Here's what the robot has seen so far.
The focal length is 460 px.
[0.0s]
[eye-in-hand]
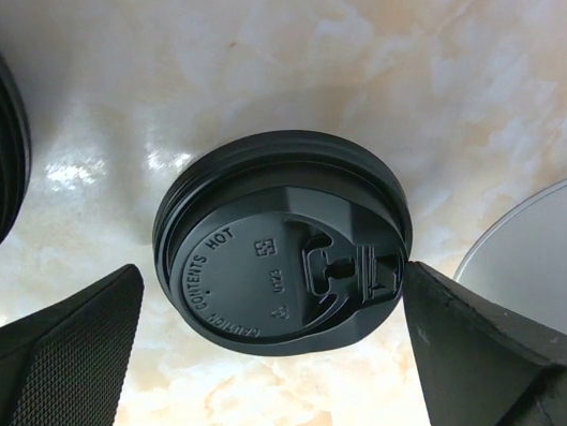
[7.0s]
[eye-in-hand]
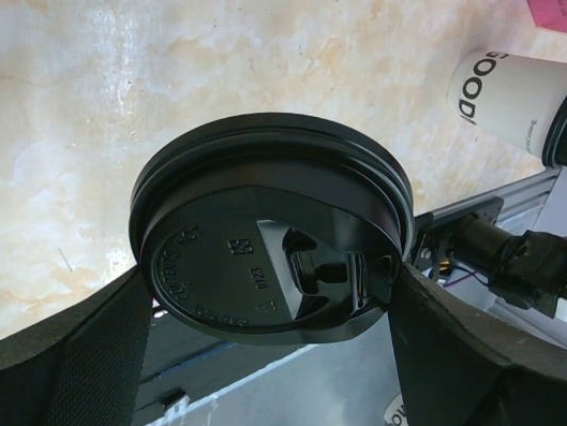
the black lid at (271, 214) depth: 12 centimeters
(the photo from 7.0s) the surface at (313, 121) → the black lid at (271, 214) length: 3 centimeters
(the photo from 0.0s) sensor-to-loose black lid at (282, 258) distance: 14 centimeters
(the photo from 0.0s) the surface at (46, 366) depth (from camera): 8 centimeters
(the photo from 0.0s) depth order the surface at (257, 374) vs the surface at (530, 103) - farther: The surface at (257, 374)
